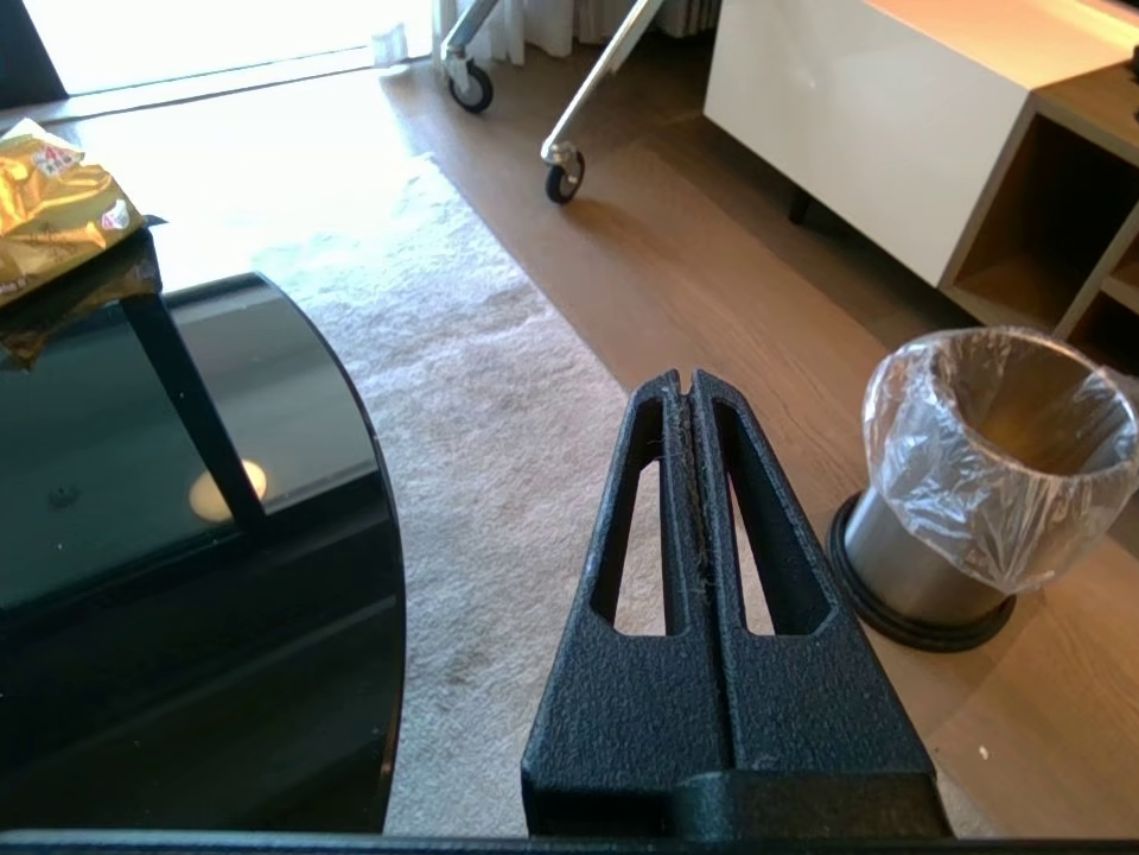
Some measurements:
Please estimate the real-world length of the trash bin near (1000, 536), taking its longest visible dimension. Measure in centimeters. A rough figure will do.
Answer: 36cm
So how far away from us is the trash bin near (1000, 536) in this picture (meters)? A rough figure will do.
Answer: 0.65m
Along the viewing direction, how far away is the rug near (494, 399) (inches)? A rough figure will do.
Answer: 43in
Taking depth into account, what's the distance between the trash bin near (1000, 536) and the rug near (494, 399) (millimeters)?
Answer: 675mm
